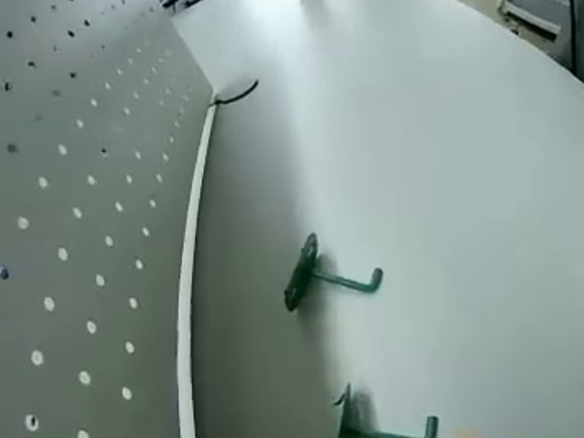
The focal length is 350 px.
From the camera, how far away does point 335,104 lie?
301 millimetres

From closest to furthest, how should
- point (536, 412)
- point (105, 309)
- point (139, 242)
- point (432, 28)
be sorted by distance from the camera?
point (536, 412) → point (105, 309) → point (139, 242) → point (432, 28)

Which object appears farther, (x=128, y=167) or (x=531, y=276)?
(x=128, y=167)

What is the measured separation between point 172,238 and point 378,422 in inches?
7.03

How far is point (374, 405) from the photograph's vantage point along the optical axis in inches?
5.41

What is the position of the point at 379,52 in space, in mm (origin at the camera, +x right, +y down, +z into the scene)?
(85, -187, 347)

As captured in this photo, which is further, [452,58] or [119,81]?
[452,58]

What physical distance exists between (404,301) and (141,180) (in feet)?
0.600

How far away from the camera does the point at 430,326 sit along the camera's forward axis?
15.0 centimetres

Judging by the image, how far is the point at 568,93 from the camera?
21.1 centimetres

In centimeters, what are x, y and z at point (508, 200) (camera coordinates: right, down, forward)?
(12.2, -1.5, 17.3)

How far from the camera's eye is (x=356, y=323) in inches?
6.57

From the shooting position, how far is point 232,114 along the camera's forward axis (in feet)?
1.222

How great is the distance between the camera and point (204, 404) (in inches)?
6.82

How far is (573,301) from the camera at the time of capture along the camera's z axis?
0.405 ft

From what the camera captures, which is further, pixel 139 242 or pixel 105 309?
pixel 139 242

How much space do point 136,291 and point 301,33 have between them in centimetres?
44.2

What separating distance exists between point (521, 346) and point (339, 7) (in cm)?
57.9

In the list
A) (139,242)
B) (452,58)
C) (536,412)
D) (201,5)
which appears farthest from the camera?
(201,5)

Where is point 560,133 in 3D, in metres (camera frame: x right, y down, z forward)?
(0.181, -0.071, 0.189)

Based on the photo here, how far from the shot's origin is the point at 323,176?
9.66 inches

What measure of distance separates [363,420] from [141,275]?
0.144 metres

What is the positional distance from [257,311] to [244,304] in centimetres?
1.1
